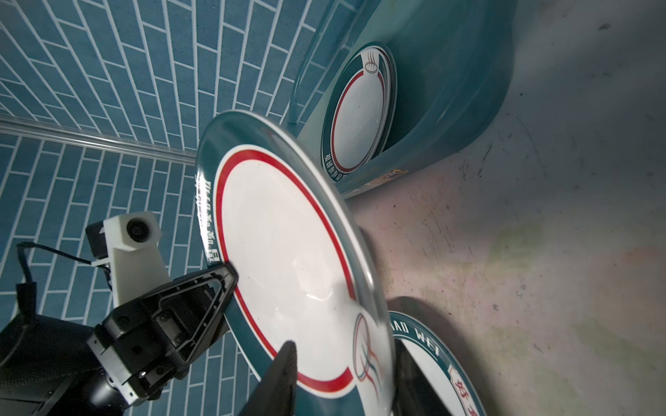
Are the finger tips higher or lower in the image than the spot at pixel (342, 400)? higher
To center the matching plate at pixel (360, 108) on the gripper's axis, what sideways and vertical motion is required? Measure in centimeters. right 3.5 cm and up 6.5 cm
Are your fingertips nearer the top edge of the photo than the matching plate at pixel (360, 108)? no
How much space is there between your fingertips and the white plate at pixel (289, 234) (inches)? 2.4 in
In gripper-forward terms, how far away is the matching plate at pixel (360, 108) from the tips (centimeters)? 31.2 cm
